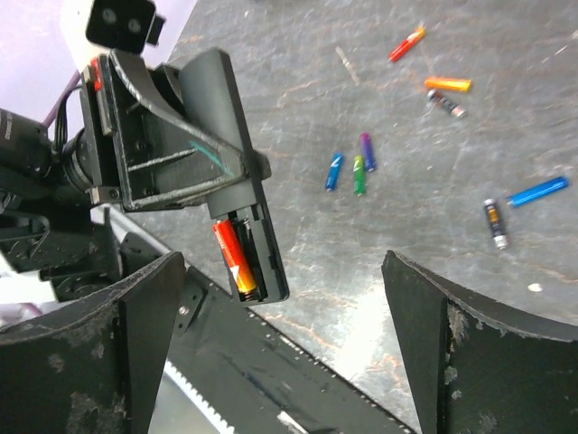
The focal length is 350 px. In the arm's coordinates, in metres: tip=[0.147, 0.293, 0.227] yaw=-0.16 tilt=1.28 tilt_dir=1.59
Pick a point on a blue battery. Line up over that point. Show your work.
Blue battery: pixel (526, 196)
Where the gripper would land: (406, 303)
Error right in the image ≈ 0.110 m
Error up in the image ≈ 0.077 m
Image right, in the arm's axes = (cos(yaw), sin(yaw)) = (cos(-0.16), sin(-0.16)) = (0.987, -0.159)
Image up, in the arm's axes = (-sin(yaw), cos(yaw)) = (0.159, 0.987)
Move = error right × image right + error up × image up = 0.110 × (0.987, -0.159) + 0.077 × (0.159, 0.987) = (0.121, 0.059) m
Goal = tip + move = (0.147, 0.293) + (0.121, 0.059) = (0.268, 0.352) m
Length of the move = √(0.121² + 0.059²) = 0.135 m
Already lined up (within 0.02 m)? 0.135 ≥ 0.02, so no
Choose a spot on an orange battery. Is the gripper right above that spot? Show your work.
Orange battery: pixel (223, 230)
Where the gripper would land: (406, 303)
Error right in the image ≈ -0.051 m
Error up in the image ≈ 0.028 m
Image right, in the arm's axes = (cos(yaw), sin(yaw)) = (cos(-0.16), sin(-0.16)) = (0.987, -0.159)
Image up, in the arm's axes = (-sin(yaw), cos(yaw)) = (0.159, 0.987)
Move = error right × image right + error up × image up = -0.051 × (0.987, -0.159) + 0.028 × (0.159, 0.987) = (-0.046, 0.036) m
Goal = tip + move = (0.147, 0.293) + (-0.046, 0.036) = (0.101, 0.329) m
Length of the move = √((-0.046)² + 0.036²) = 0.058 m
Lined up (within 0.02 m)? 0.058 ≥ 0.02, so no
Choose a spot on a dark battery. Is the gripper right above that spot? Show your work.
Dark battery: pixel (494, 219)
Where the gripper would land: (406, 303)
Error right in the image ≈ 0.083 m
Error up in the image ≈ 0.062 m
Image right, in the arm's axes = (cos(yaw), sin(yaw)) = (cos(-0.16), sin(-0.16)) = (0.987, -0.159)
Image up, in the arm's axes = (-sin(yaw), cos(yaw)) = (0.159, 0.987)
Move = error right × image right + error up × image up = 0.083 × (0.987, -0.159) + 0.062 × (0.159, 0.987) = (0.092, 0.048) m
Goal = tip + move = (0.147, 0.293) + (0.092, 0.048) = (0.239, 0.341) m
Length of the move = √(0.092² + 0.048²) = 0.104 m
Lined up (within 0.02 m)? 0.104 ≥ 0.02, so no
